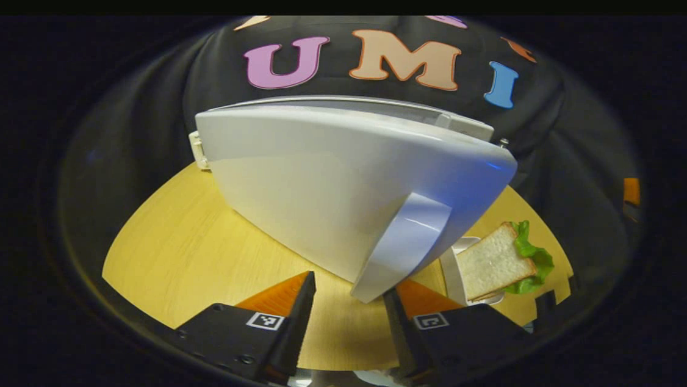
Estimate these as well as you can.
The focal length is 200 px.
<question>I'd like the distance from the camera to the spot at pixel <352, 304>. Round it.</question>
<answer>21 cm</answer>
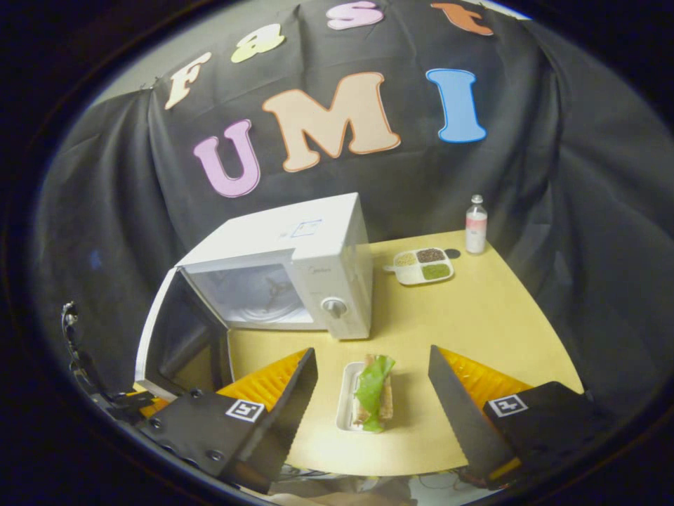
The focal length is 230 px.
<question>I'd like the distance from the camera to the spot at pixel <352, 99>. Round it.</question>
<answer>49 cm</answer>
